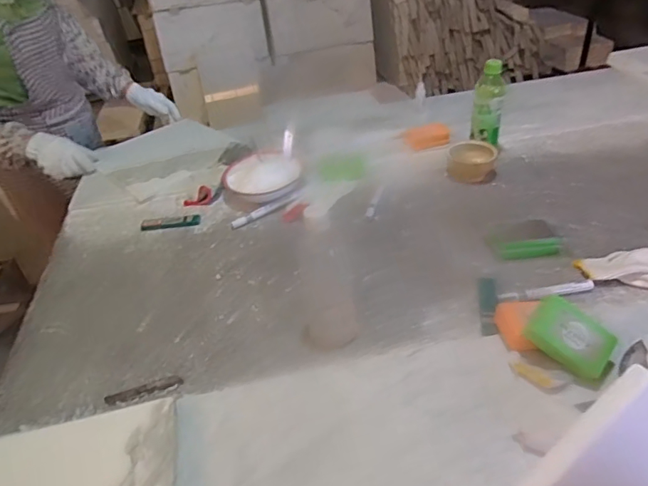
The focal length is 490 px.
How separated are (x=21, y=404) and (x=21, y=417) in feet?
0.072

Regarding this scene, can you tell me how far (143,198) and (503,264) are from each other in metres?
0.715

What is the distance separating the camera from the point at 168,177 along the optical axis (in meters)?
1.073

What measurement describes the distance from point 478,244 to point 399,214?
156mm

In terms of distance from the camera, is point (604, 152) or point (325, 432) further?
point (604, 152)

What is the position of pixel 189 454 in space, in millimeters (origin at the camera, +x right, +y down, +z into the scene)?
(-150, 236, 552)

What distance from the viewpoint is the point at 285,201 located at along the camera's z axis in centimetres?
95.7

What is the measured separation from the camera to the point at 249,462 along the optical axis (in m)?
0.544

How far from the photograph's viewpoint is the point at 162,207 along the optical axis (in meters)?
1.004

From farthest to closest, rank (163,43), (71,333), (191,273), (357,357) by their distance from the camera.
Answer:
(163,43)
(191,273)
(71,333)
(357,357)

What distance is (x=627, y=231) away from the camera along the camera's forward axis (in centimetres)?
83.4

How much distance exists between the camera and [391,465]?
0.539 m

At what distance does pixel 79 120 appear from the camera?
1266 millimetres

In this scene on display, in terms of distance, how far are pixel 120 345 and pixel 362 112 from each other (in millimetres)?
776

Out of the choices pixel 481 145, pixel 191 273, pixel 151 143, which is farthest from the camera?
pixel 151 143

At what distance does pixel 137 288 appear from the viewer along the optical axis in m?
0.824

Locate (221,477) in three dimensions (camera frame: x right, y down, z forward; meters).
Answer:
(-0.111, 0.251, 0.530)

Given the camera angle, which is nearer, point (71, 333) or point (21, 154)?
point (71, 333)

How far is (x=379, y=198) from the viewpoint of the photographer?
3.125 feet

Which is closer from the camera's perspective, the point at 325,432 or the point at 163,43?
the point at 325,432

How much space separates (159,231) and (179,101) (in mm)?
1997

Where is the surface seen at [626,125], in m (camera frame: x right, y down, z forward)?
(0.706, -0.273, 1.149)

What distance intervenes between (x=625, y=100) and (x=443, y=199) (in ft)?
2.108
